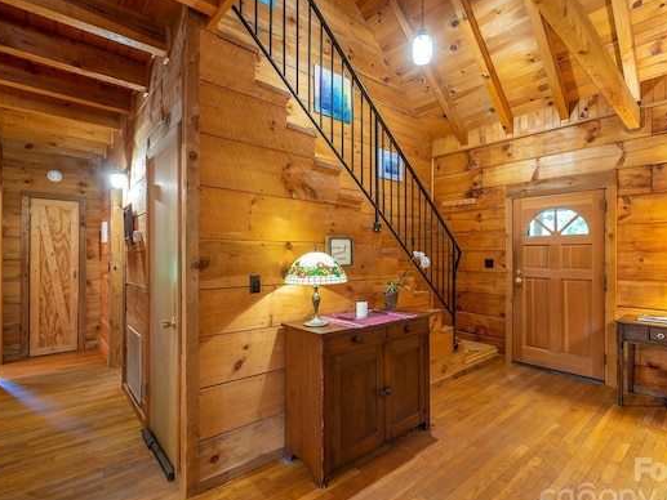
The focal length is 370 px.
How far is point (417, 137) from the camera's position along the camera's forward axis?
16.2 ft

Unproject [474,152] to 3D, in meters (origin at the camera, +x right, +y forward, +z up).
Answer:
(1.80, 4.59, 1.24)

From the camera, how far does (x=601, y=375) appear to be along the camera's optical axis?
137 inches

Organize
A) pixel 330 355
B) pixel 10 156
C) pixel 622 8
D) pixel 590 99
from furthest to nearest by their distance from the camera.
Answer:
pixel 10 156, pixel 590 99, pixel 622 8, pixel 330 355

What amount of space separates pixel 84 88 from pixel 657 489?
4.75 meters

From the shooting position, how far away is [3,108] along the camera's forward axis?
143 inches

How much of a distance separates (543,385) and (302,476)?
103 inches

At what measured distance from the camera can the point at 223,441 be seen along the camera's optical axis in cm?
211

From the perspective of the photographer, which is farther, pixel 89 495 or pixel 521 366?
pixel 521 366

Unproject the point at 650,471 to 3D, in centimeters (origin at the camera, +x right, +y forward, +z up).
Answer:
(193, 207, -134)

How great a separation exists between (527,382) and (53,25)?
186 inches

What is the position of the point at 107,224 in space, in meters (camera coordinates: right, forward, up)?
(-2.84, 4.82, 0.31)

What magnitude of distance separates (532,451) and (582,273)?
210 cm

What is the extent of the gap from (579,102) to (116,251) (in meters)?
5.15

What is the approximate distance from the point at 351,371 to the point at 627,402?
2733mm

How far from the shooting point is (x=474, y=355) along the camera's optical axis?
403 cm

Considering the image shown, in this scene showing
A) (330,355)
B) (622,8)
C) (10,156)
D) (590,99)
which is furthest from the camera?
(10,156)

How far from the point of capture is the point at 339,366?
207 centimetres

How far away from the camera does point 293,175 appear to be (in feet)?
7.85

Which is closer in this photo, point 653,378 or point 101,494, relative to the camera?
point 101,494

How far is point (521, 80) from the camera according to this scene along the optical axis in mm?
3847

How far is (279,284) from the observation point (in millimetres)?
2333
